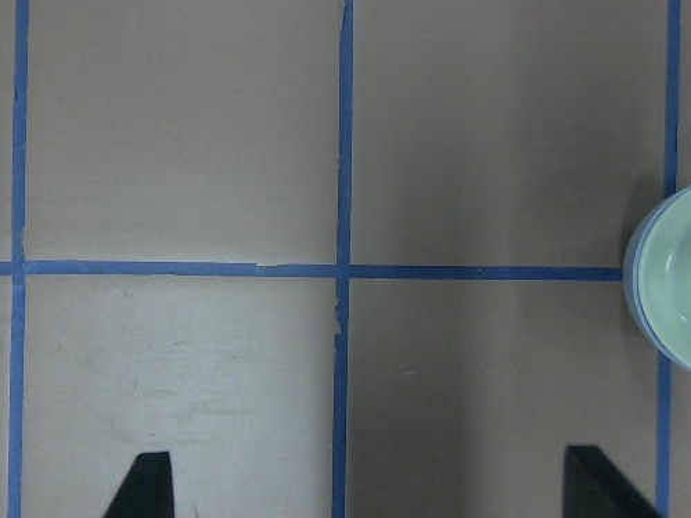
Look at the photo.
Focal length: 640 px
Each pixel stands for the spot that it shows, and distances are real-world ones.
distance the point at [61, 111] to the point at [118, 83]: 4.7 cm
dist the point at [391, 389] to the point at [392, 312]: 5.8 cm
point-to-point distance the point at [324, 254]–the point at [604, 227]: 21.0 cm
